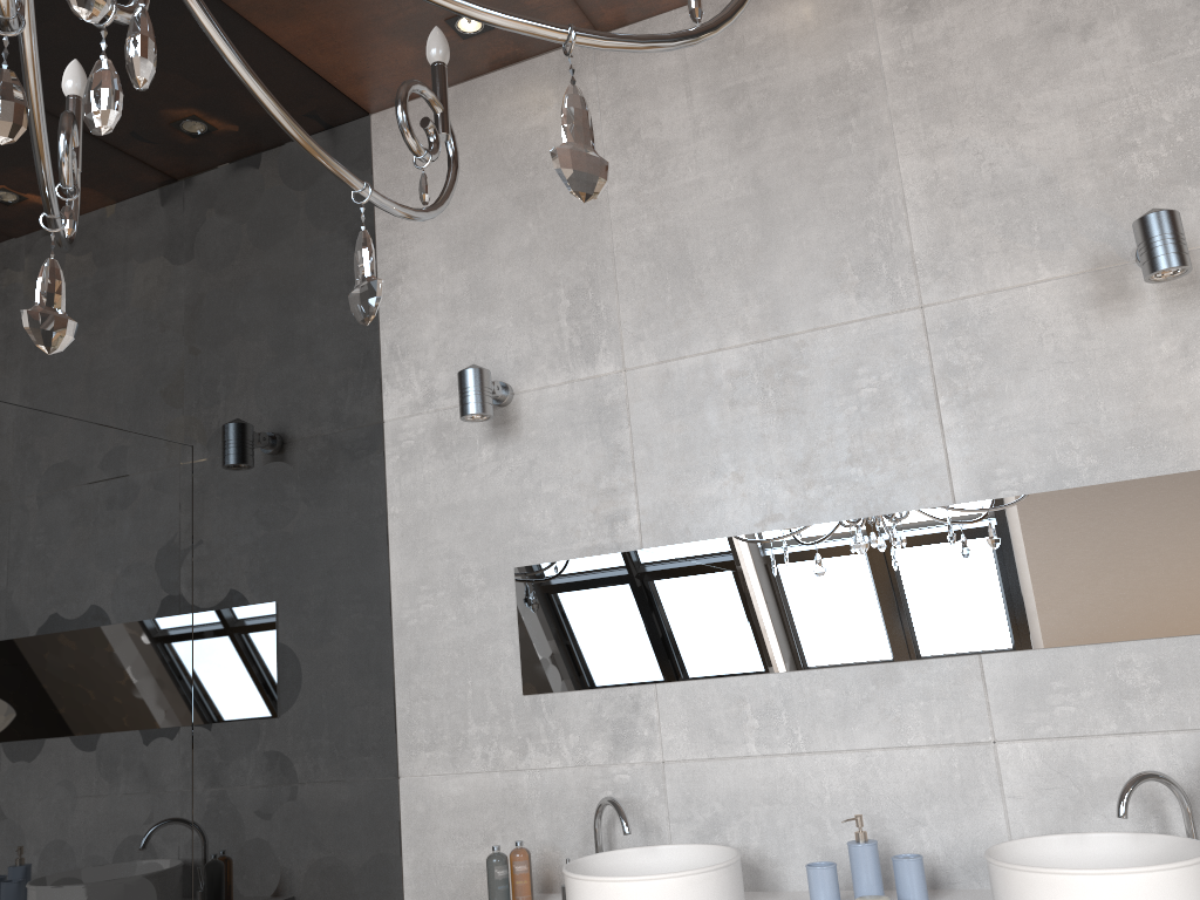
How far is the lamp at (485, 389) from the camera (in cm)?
316.8
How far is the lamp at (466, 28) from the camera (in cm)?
324.9
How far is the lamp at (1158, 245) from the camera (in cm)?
248.2
